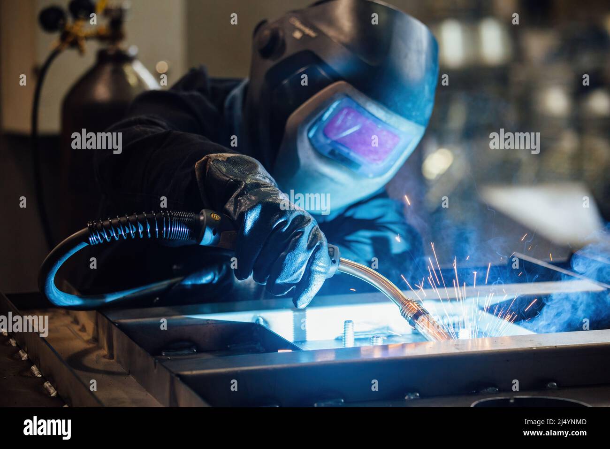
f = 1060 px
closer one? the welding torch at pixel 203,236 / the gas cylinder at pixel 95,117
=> Comparing how far the welding torch at pixel 203,236 and the gas cylinder at pixel 95,117 are from the camera, the nearer is the welding torch.
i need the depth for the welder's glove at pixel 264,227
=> From where the picture was taken, the welder's glove at pixel 264,227 is about 1436 millimeters away.
